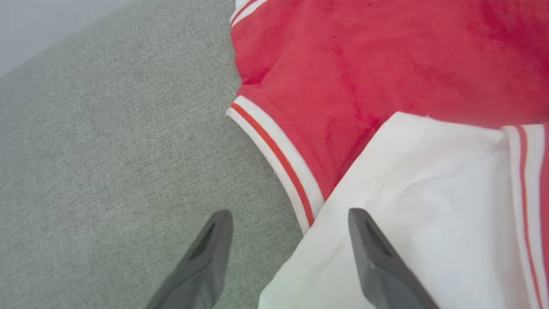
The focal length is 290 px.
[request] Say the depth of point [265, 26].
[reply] roughly 0.172m
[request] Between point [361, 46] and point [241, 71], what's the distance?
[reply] roughly 0.070m
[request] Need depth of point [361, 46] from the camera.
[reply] roughly 0.160m
